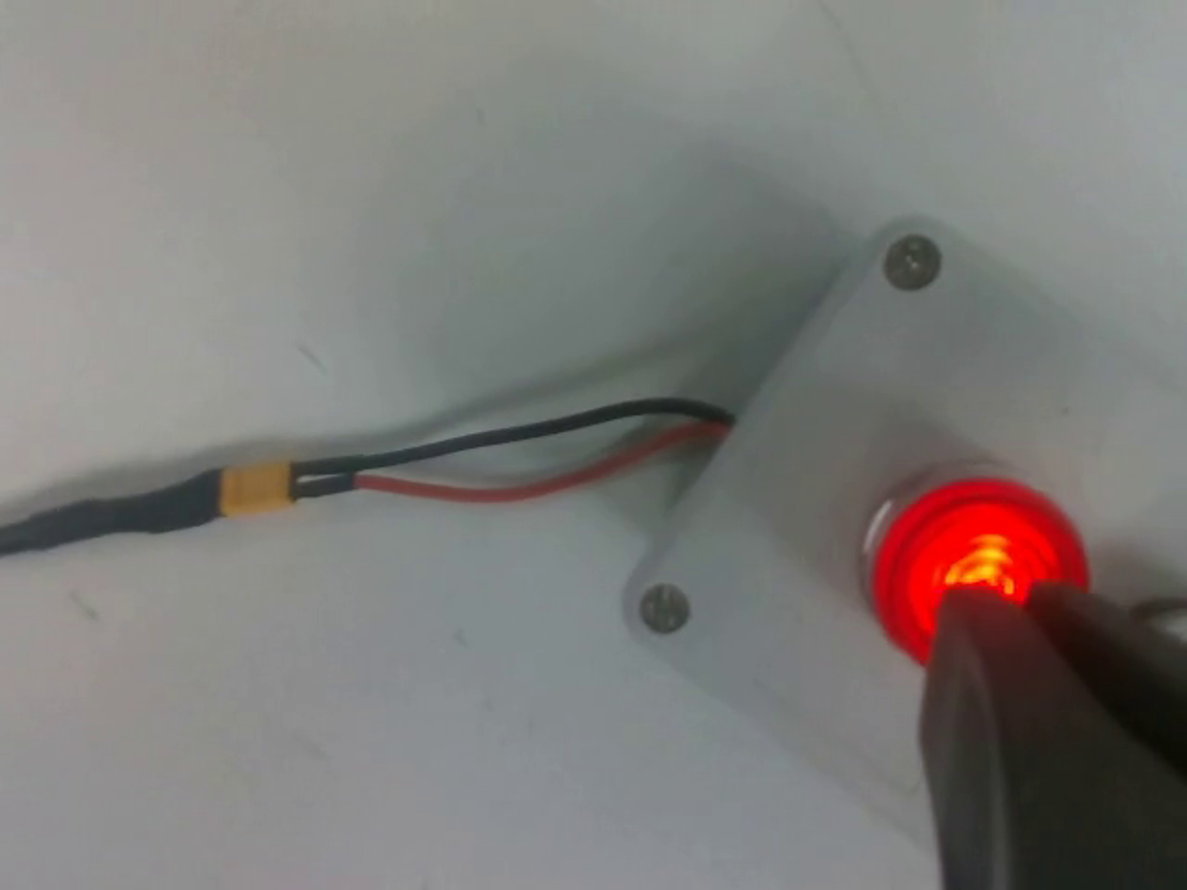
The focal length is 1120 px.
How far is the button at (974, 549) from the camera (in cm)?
13.9
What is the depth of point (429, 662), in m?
0.245
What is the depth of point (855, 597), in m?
0.163
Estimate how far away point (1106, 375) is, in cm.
15.6
